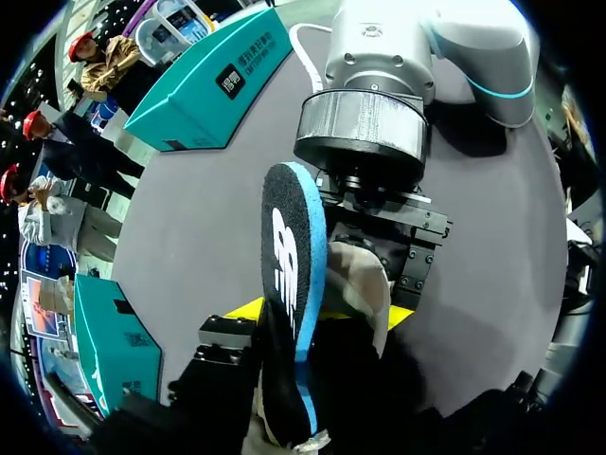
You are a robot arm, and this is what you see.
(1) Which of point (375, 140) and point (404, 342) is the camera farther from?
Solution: I think point (404, 342).
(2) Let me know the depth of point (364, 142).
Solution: Point (364, 142) sits about 6.5 cm away.
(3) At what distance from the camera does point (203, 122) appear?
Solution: That's 26.4 cm.
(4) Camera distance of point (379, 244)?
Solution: About 18.9 cm from the camera.
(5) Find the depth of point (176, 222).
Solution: 32.0 cm or so.
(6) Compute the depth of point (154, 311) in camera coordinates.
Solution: Roughly 29.0 cm from the viewpoint.
